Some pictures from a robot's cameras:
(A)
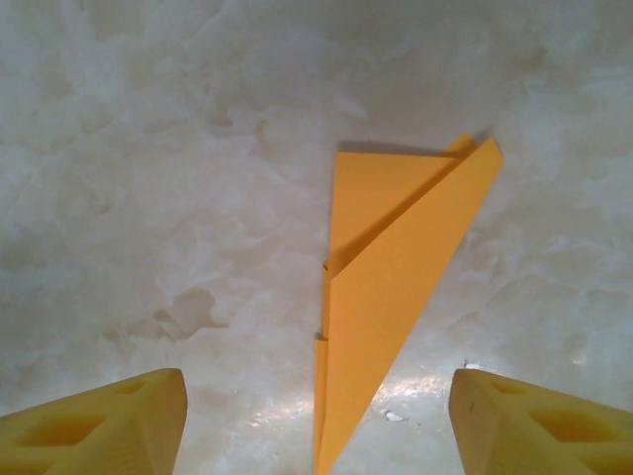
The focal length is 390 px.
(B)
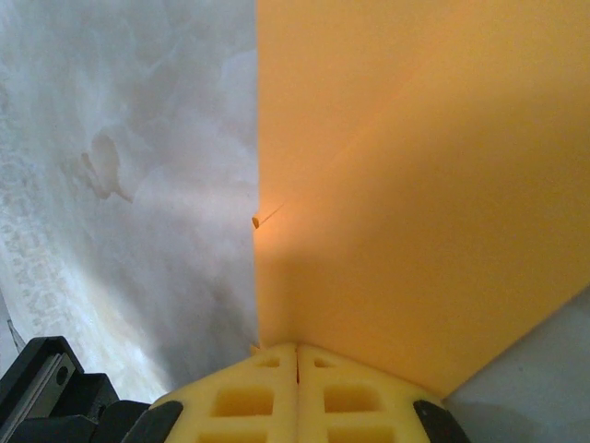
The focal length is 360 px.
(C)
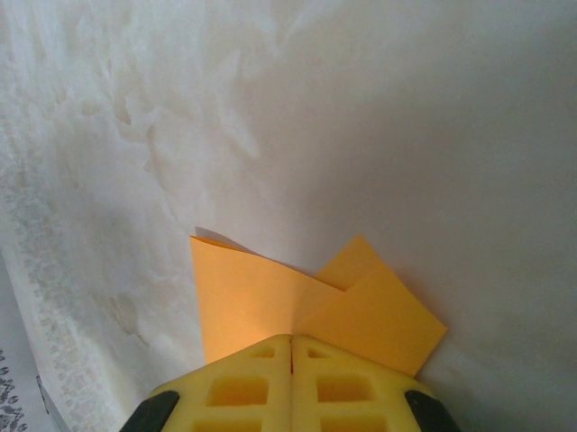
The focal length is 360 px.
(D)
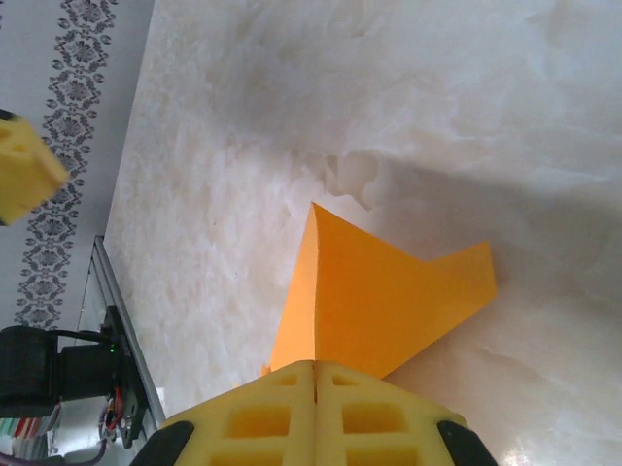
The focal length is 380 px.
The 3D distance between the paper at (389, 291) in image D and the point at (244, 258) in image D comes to 0.160 m.
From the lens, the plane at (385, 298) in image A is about 0.195 m away.
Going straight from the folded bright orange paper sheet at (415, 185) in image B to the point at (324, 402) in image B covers 0.045 m.
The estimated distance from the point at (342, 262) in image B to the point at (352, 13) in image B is 0.045 m.
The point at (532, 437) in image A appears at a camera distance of 0.061 m.
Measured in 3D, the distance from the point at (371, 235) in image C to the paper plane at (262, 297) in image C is 0.039 m.
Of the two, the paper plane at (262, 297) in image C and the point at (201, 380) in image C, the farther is the paper plane at (262, 297) in image C.
